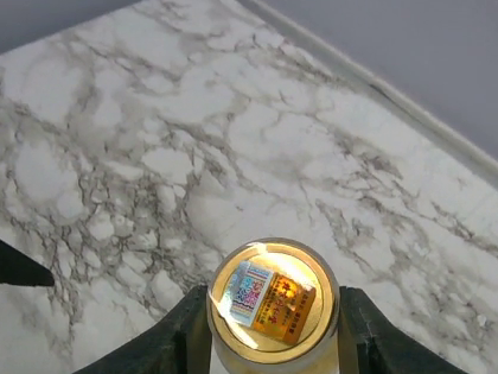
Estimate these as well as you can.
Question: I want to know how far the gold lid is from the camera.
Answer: 0.137 m or so.

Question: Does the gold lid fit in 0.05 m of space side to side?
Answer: yes

